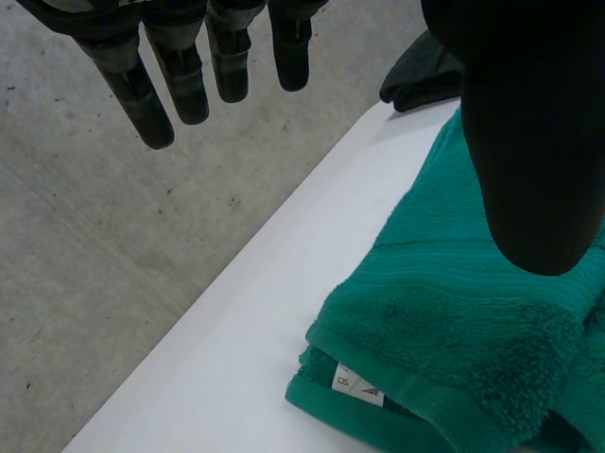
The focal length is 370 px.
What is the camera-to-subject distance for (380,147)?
0.588m

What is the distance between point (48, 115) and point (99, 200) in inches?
5.78

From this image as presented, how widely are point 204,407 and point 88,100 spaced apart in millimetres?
518

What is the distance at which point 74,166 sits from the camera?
1.894 feet

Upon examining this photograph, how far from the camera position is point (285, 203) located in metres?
0.757

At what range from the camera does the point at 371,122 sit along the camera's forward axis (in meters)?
0.772

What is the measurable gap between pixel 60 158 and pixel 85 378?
34.2cm

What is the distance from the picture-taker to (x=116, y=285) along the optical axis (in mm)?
594

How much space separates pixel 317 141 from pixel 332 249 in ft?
1.531

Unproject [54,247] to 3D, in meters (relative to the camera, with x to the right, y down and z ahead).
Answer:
(-0.375, 0.027, 0.554)

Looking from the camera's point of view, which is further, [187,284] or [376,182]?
[187,284]

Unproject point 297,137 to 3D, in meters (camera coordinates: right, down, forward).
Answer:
(-0.013, -0.200, 0.802)

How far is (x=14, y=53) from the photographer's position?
0.550 metres

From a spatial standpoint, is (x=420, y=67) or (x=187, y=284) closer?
(x=420, y=67)

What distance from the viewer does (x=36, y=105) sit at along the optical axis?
558mm

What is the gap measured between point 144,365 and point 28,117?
0.416 metres

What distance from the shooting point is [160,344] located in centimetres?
60.0

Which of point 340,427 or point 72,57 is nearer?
point 340,427

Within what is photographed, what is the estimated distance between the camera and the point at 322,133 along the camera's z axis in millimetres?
839

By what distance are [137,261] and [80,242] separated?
8.9 cm

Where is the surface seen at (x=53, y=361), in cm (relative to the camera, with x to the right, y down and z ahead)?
(-36.8, 19.5, 54.1)

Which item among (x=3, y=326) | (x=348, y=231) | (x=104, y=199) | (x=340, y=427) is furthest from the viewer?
(x=104, y=199)

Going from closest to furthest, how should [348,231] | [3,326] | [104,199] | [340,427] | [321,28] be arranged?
1. [340,427]
2. [348,231]
3. [3,326]
4. [104,199]
5. [321,28]
